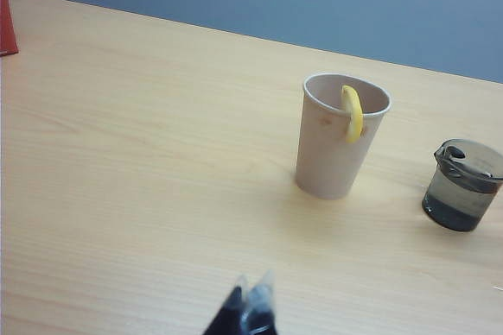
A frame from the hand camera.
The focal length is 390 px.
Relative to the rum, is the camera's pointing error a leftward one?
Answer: yes
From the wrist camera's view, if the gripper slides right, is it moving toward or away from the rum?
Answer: toward
